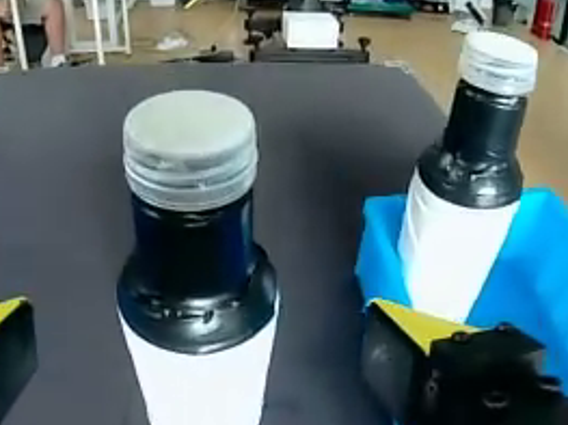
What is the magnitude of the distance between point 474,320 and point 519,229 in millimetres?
88

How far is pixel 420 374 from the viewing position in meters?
0.09

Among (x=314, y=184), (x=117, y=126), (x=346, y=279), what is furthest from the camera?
(x=117, y=126)

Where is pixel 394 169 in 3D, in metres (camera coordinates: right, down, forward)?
(0.117, -0.043, 0.474)

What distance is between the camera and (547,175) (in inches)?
72.73

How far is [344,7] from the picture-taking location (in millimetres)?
3528

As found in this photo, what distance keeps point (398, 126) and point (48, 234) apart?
41.1 centimetres

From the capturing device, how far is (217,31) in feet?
10.03

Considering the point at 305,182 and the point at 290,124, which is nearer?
the point at 305,182

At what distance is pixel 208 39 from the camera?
289.9cm

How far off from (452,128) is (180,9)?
150.30 inches

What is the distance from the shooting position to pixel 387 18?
3497mm

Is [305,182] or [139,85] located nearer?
[305,182]

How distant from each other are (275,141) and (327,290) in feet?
0.71

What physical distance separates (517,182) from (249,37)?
2.78 metres

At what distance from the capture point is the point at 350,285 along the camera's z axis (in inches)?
13.62

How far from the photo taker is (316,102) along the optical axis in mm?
580

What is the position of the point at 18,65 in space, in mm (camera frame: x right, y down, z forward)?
(-1496, -807, 2174)

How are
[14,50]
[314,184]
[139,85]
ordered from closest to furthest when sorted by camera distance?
[314,184] → [139,85] → [14,50]

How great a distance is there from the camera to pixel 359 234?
0.39 metres

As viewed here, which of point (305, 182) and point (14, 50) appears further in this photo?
point (14, 50)

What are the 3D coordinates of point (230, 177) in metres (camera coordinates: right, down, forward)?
(-0.015, -0.010, 0.126)

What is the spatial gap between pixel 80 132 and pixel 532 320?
0.49 m
